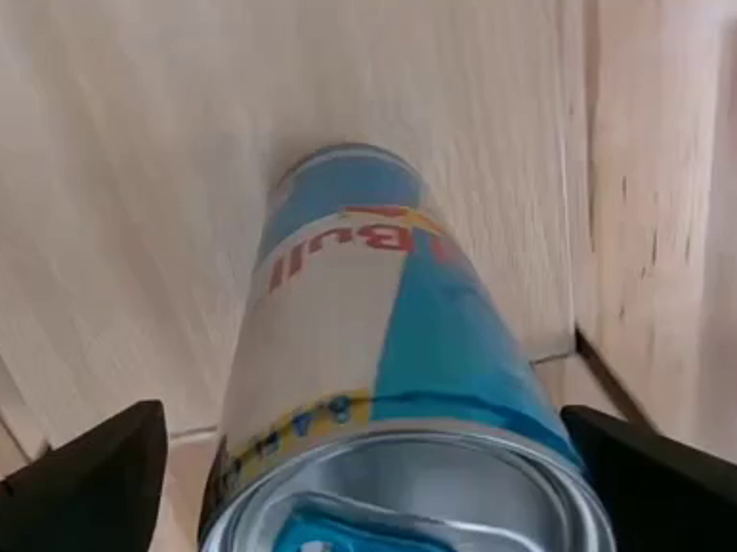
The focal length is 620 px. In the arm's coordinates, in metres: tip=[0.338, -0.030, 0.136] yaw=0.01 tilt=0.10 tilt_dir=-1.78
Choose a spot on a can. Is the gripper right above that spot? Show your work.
Can: at (407, 533)
Where the gripper would land: (378, 426)
Error right in the image ≈ 0.002 m
Error up in the image ≈ 0.002 m
Image right, in the arm's axes = (cos(yaw), sin(yaw)) = (cos(0.01), sin(0.01)) = (1.000, 0.010)
Image up, in the arm's axes = (-sin(yaw), cos(yaw)) = (-0.010, 1.000)
Move = error right · image right + error up · image up = 0.002 · (1.000, 0.010) + 0.002 · (-0.010, 1.000) = (0.002, 0.002) m
New position = tip + move = (0.338, -0.030) + (0.002, 0.002) = (0.340, -0.028) m
Distance to move = √(0.002² + 0.002²) = 0.003 m
Lined up (within 0.02 m)? 0.003 < 0.02, so yes
